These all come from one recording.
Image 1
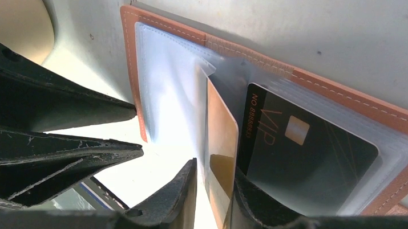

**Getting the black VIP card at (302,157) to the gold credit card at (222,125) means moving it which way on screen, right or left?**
left

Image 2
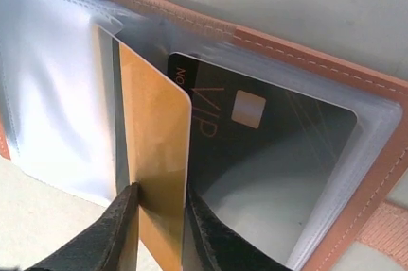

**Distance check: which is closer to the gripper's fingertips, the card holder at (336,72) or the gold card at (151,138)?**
gold card

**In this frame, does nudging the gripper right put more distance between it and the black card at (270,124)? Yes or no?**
no

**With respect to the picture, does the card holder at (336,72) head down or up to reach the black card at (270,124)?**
down

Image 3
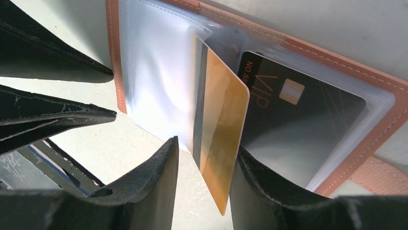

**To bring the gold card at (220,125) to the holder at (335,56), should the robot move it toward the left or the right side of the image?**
right

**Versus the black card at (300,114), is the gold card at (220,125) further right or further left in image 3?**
left

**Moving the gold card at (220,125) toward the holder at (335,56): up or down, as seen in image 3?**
up

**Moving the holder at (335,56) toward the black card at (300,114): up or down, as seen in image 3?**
down

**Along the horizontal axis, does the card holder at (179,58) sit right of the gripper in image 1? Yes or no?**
no

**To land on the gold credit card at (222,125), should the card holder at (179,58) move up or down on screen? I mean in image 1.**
down

